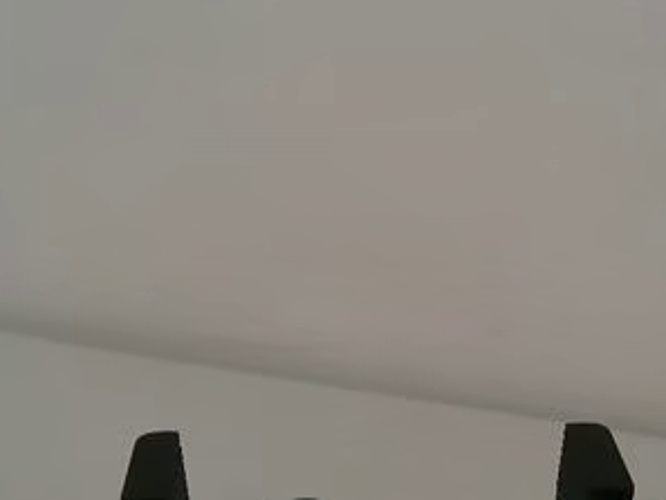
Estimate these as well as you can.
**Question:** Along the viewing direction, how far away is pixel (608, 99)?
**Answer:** 359 mm

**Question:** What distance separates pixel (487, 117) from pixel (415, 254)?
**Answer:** 72 mm

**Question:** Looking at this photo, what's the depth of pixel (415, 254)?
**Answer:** 411 mm

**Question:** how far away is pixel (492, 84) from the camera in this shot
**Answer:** 369 mm

